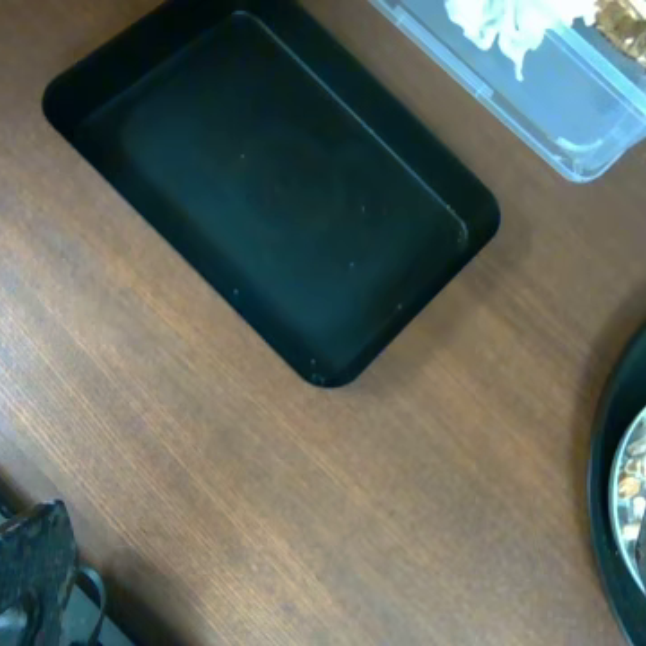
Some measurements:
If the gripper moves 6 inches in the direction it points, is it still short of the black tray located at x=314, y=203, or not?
Yes.
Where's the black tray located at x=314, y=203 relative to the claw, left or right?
Left, I think.
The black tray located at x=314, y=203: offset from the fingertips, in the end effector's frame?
The gripper should go 1.4 inches to the left, 1.5 inches down and 13.8 inches forward.
